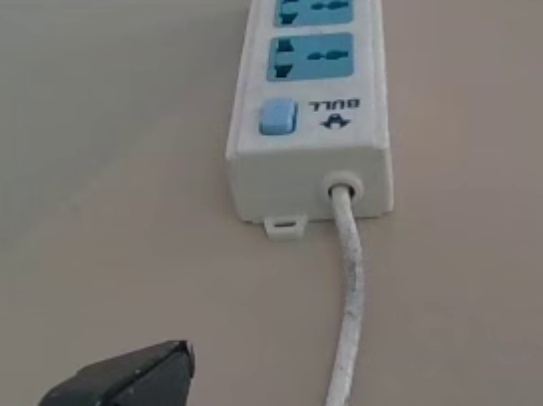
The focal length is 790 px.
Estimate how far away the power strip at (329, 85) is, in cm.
28.5
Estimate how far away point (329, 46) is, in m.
0.293
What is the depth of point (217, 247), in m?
0.285
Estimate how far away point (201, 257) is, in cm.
28.2
